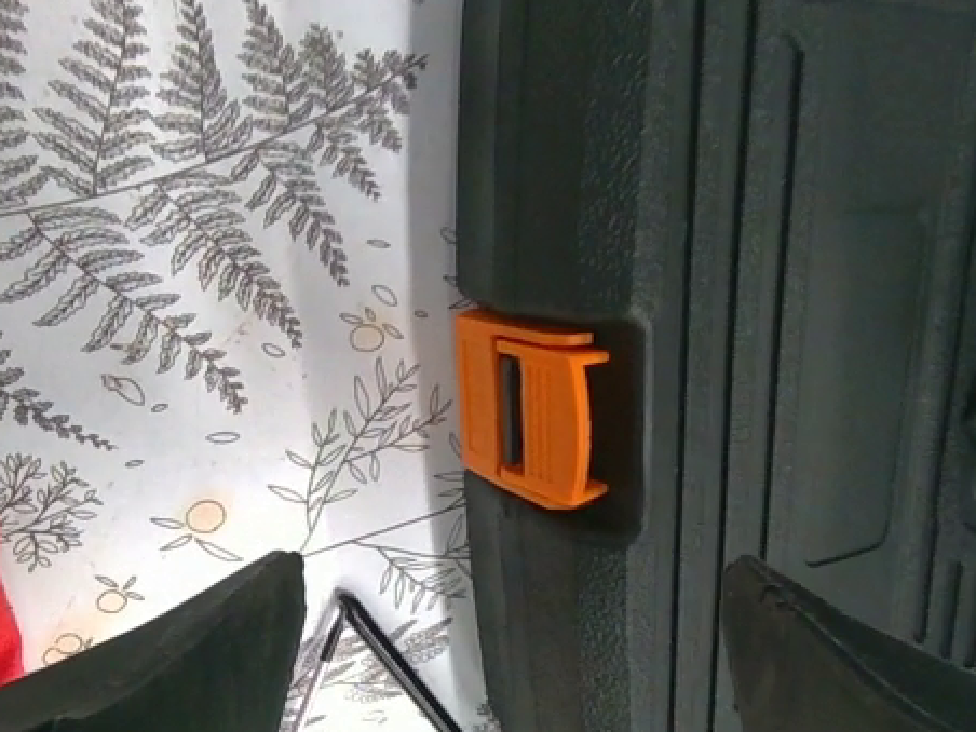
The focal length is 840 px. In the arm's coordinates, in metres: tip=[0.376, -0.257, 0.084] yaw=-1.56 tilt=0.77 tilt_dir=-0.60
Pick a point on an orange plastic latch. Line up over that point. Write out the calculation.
Orange plastic latch: at (547, 415)
Spot straight below the gripper: (373, 472)
Gap right in the image ≈ 0.018 m
Gap up in the image ≈ 0.023 m
Image right, in the arm's axes = (cos(yaw), sin(yaw)) = (cos(-1.56), sin(-1.56)) = (0.011, -1.000)
Image up, in the arm's axes = (-sin(yaw), cos(yaw)) = (1.000, 0.011)
Move = gap right · image right + gap up · image up = 0.018 · (0.011, -1.000) + 0.023 · (1.000, 0.011) = (0.023, -0.018) m
Goal = tip + move = (0.376, -0.257) + (0.023, -0.018) = (0.399, -0.275) m
Length of the move = √(0.023² + (-0.018)²) = 0.029 m
Already lined up (within 0.02 m)? 0.029 ≥ 0.02, so no
